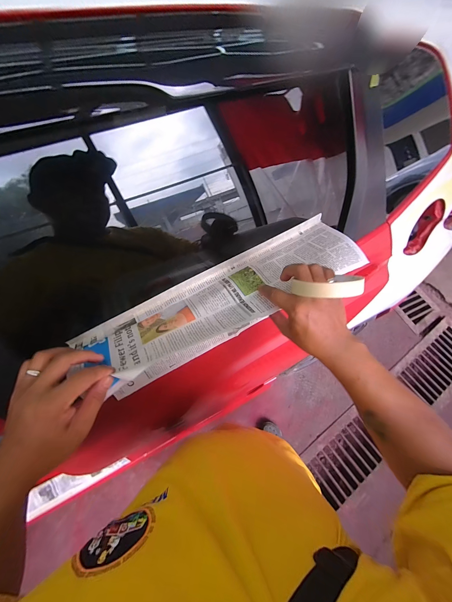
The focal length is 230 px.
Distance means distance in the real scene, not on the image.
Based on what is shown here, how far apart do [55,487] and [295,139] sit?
267.8cm

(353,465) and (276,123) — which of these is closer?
(353,465)

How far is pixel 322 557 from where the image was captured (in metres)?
0.196

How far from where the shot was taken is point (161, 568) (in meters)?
0.192

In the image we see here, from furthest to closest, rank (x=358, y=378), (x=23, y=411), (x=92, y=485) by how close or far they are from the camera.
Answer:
(x=92, y=485)
(x=358, y=378)
(x=23, y=411)

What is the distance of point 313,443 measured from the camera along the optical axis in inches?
49.89

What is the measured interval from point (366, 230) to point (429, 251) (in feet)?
1.960

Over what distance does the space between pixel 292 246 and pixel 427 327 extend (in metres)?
1.771

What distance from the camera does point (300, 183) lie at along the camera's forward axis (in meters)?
1.728

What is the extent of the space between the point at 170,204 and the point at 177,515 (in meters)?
1.502

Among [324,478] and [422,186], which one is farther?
[324,478]

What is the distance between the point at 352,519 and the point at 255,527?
1.357m

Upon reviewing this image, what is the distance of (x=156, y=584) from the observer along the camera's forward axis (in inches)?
7.12

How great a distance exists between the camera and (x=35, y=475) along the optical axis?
25.5 centimetres

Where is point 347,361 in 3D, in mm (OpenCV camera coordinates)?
(168, 84, 320)

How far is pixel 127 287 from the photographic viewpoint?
46.6cm

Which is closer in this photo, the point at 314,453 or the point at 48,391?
the point at 48,391

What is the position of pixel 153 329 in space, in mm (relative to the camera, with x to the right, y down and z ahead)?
(-116, 46, 369)

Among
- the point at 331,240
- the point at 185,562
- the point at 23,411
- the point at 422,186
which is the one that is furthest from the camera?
the point at 422,186

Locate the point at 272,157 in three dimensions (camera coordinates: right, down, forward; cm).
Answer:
(43.6, -134.2, 215.7)

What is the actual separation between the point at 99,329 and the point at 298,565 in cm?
37.3

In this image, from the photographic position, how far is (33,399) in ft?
0.818

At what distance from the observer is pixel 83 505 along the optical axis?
3.857 feet
